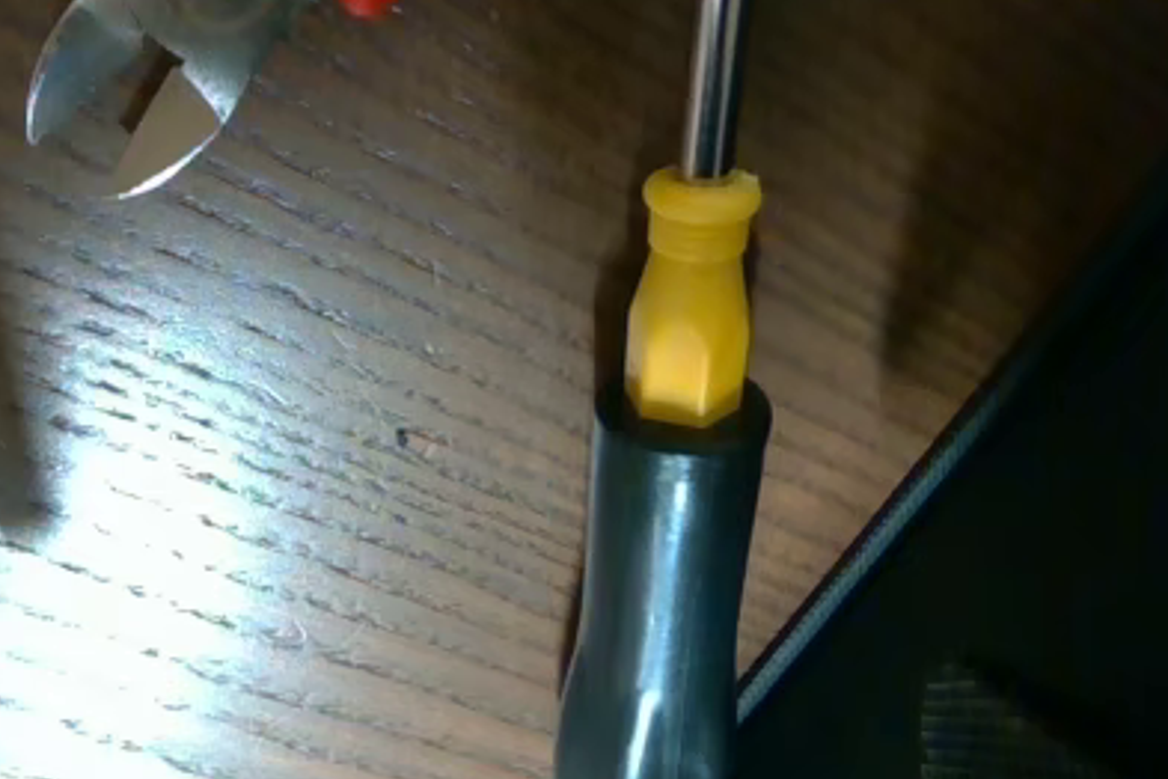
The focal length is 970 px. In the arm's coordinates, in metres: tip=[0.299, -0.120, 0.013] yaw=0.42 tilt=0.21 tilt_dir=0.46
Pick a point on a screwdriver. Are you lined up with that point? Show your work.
Screwdriver: pixel (679, 441)
Where the gripper would land: (410, 537)
Error right in the picture ≈ 0.024 m
Error up in the picture ≈ 0.022 m
Picture right, in the arm's axes = (cos(yaw), sin(yaw)) = (cos(0.42), sin(0.42)) = (0.913, 0.408)
Picture up, in the arm's axes = (-sin(yaw), cos(yaw)) = (-0.408, 0.913)
Move = error right × picture right + error up × picture up = 0.024 × (0.913, 0.408) + 0.022 × (-0.408, 0.913) = (0.013, 0.030) m
New position = tip + move = (0.299, -0.120) + (0.013, 0.030) = (0.312, -0.090) m
Length of the move = √(0.013² + 0.030²) = 0.033 m
Lined up (within 0.02 m)? 0.033 ≥ 0.02, so no
